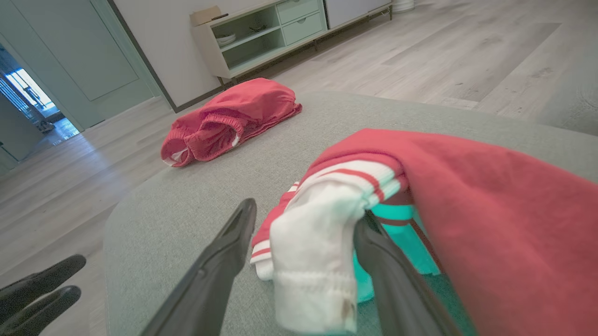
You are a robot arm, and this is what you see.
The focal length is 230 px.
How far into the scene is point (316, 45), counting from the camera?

Roughly 220.8 centimetres.

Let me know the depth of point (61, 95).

It's about 219.4 centimetres away.

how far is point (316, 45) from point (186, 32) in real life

Roughly 115.3 centimetres.

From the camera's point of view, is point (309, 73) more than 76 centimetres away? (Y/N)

Y

